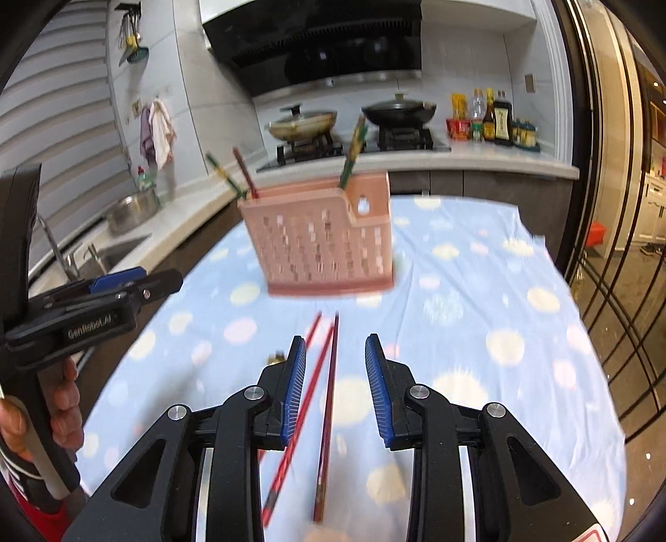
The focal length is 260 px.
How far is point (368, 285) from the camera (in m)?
0.343
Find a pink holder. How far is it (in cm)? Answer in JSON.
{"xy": [320, 246], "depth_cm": 31.2}
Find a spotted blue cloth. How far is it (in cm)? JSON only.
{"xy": [478, 292], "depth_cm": 30.9}
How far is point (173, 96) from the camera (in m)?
0.663
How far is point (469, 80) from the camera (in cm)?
89.2
